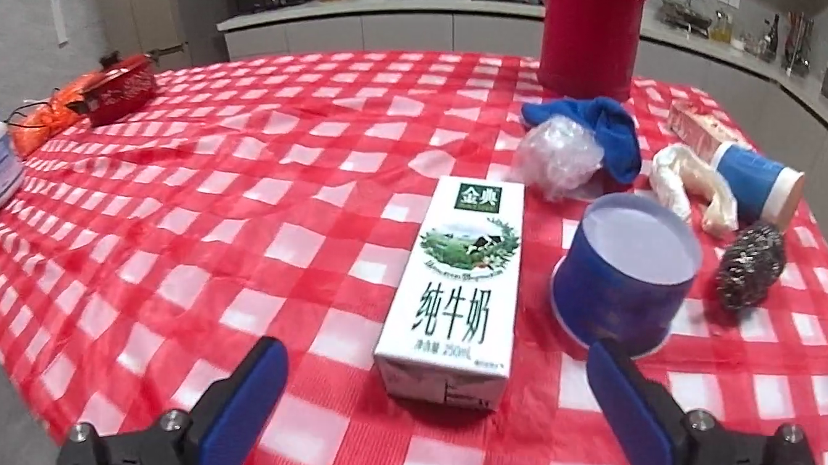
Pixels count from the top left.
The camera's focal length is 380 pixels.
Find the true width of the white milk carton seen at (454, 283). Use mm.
51 mm.
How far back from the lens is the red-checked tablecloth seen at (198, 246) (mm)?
237 mm.
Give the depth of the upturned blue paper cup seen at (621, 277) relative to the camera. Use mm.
152 mm.
